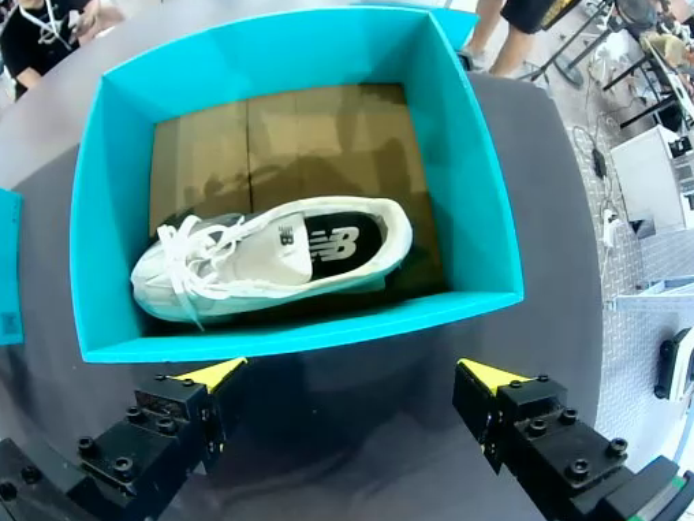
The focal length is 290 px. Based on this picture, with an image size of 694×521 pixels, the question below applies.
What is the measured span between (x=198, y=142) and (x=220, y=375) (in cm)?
32.6

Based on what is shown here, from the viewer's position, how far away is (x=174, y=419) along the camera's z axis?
0.06 m

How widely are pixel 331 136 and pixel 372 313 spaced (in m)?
0.22

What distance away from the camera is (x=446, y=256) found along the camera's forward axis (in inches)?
12.30

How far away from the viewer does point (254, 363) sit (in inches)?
12.03

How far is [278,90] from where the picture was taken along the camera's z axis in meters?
0.32

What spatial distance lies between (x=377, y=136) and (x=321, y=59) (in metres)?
0.12

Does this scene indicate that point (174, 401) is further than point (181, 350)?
No

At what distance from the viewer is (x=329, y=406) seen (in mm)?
307

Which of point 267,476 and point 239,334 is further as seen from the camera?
point 267,476

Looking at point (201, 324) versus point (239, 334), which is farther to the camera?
point (201, 324)

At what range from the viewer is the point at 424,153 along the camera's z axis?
321 mm

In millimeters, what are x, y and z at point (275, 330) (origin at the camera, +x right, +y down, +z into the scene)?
(-59, 57, 225)

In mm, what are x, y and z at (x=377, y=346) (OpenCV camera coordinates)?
(35, 98, 317)

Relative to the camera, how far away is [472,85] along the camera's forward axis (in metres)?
0.36

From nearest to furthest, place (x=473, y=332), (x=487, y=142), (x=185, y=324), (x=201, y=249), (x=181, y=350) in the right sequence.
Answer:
1. (x=181, y=350)
2. (x=487, y=142)
3. (x=201, y=249)
4. (x=185, y=324)
5. (x=473, y=332)

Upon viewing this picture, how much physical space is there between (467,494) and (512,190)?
46.5 centimetres

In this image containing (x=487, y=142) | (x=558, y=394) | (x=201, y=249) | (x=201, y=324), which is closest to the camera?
(x=558, y=394)

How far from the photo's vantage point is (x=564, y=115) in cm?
128.4

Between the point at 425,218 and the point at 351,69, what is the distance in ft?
0.68

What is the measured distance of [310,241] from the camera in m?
0.27

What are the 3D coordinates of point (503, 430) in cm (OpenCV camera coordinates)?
(4.7, 5.1, 6.6)

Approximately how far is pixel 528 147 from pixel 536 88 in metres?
0.16
